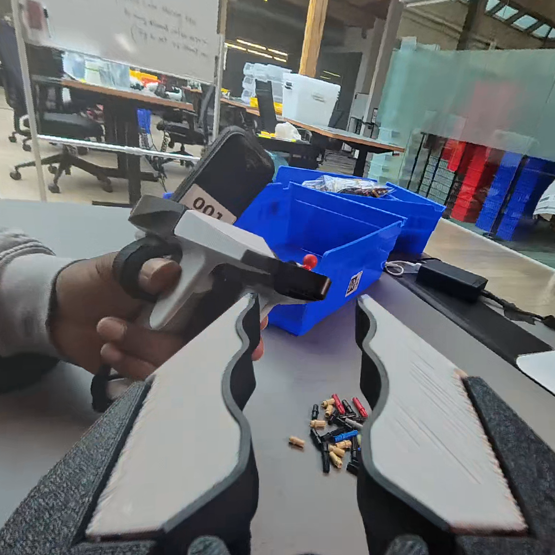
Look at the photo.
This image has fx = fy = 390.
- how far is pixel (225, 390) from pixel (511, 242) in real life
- My estimate is 5.31 m.
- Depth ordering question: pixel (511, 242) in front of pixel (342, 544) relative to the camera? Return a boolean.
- false
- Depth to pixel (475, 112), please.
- I'd say 4.78 m.
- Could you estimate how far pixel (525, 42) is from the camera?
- The depth is 4.38 m.
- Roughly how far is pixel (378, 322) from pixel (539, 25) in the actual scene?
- It comes to 5.58 m.
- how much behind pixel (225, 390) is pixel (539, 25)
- It's 4.16 m farther away.
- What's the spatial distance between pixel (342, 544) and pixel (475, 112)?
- It's about 5.55 m.
